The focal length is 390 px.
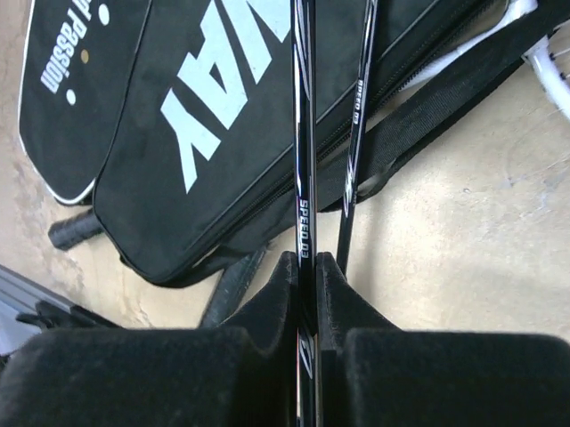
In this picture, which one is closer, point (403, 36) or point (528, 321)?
point (403, 36)

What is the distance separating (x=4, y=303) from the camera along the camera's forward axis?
60.8 centimetres

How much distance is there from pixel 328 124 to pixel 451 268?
10.3cm

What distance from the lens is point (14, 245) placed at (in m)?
0.523

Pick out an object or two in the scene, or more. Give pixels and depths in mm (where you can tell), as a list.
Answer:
- worktop (508, 268): 188 mm
- racket shaft (302, 178)
- CROSSWAY cover (223, 178): 237 mm

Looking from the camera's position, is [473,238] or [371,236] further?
[371,236]

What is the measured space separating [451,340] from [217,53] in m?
0.216

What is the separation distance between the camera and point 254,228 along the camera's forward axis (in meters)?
0.238

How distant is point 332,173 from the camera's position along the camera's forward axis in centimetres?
20.3

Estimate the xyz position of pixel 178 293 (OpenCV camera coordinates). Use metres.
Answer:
(-0.095, 0.072, 0.356)

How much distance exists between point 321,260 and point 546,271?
125 millimetres

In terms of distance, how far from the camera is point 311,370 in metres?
0.113

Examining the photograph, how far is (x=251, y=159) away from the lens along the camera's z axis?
0.222 m

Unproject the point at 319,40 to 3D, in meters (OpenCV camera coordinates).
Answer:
(0.016, -0.082, 0.182)

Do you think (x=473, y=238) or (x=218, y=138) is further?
(x=218, y=138)

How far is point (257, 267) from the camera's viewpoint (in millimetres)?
265

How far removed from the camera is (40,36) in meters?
0.302

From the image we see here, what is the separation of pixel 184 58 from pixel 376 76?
11.8cm
